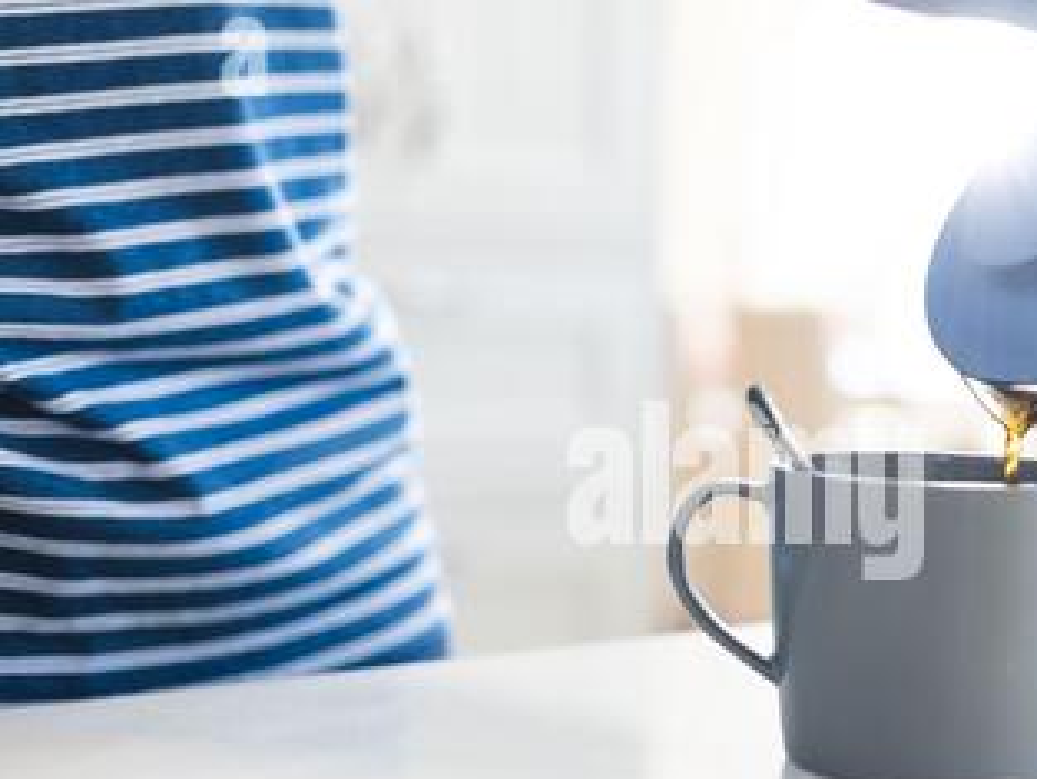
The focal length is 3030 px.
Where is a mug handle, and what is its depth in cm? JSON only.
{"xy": [687, 585], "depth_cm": 86.3}
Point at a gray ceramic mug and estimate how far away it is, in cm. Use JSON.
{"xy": [922, 614], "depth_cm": 81.4}
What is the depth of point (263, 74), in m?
1.038
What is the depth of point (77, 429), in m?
1.001
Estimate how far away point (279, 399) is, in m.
1.055
